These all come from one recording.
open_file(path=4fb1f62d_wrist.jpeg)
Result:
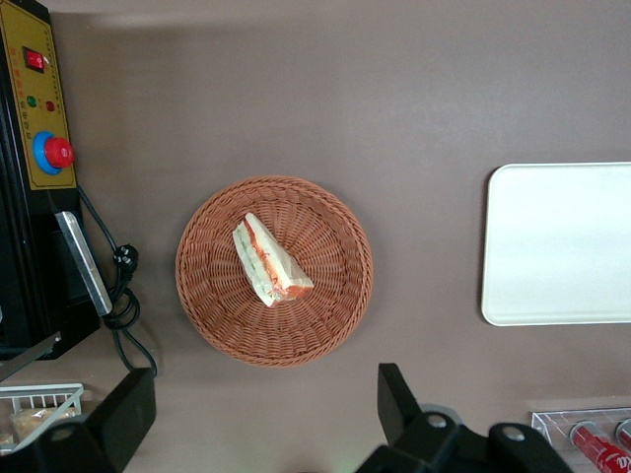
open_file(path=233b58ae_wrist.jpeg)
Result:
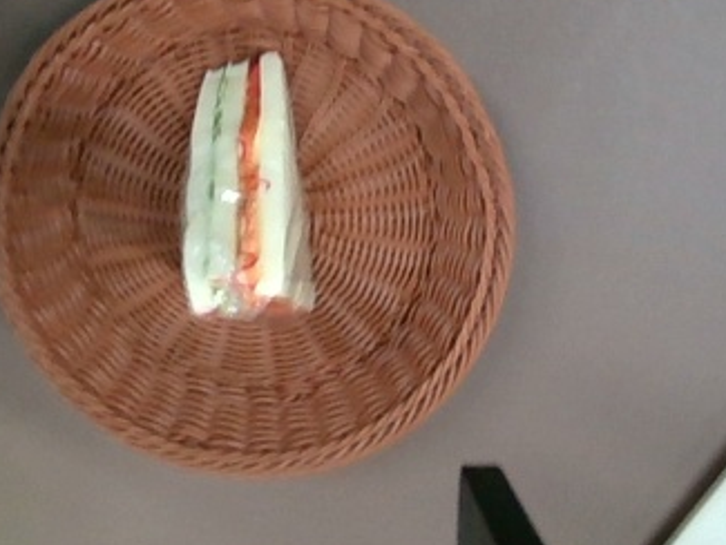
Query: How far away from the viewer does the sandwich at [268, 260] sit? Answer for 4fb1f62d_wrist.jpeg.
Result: 20.5 in
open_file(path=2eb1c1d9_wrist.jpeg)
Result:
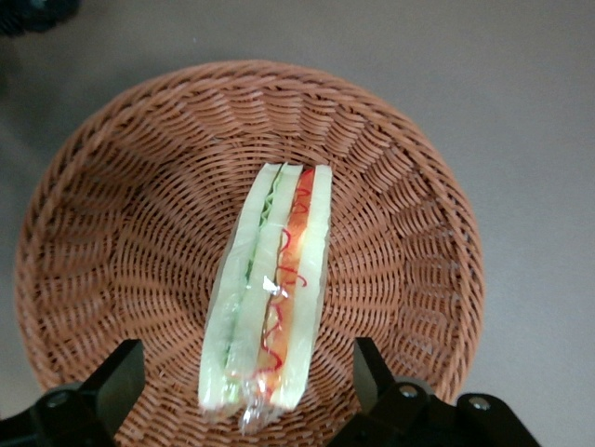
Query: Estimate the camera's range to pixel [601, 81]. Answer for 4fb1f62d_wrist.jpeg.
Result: 22.7 in
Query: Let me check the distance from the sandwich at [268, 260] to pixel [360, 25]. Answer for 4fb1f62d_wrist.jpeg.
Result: 14.6 in
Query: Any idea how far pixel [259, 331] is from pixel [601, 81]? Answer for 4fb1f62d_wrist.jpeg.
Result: 25.8 in
